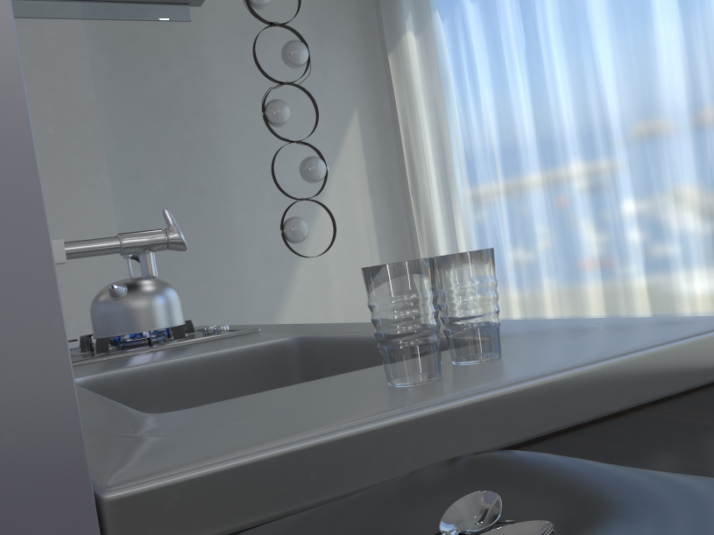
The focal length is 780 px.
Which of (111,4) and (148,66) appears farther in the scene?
(148,66)

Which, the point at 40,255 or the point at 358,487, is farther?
the point at 358,487

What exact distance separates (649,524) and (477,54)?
177 inches

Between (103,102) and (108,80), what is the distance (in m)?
0.14

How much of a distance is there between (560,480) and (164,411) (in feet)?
4.03

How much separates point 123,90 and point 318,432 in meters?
4.57

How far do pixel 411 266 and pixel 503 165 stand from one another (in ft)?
12.6

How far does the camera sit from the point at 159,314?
73.8 inches

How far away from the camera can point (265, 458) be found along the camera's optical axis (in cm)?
57

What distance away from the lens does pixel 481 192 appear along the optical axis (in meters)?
4.71

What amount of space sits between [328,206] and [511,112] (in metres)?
1.50

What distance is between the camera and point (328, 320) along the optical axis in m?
5.30

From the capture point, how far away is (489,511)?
1.30 ft

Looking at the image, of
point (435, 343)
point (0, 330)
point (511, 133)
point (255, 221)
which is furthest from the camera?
point (255, 221)

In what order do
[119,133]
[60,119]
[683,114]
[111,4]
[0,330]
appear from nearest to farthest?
[0,330]
[111,4]
[683,114]
[60,119]
[119,133]

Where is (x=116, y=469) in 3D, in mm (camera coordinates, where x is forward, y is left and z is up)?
(570, 176, -148)

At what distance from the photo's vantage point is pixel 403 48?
5281 mm

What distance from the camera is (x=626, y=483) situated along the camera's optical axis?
0.39 metres

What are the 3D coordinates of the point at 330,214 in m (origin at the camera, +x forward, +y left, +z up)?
(4.63, 0.15, 0.32)

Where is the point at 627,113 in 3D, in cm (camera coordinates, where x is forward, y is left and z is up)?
(361, -126, 72)

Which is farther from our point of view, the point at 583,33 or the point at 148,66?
the point at 148,66

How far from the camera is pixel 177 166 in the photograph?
4.90 metres

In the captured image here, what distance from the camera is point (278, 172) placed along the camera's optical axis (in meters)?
5.21
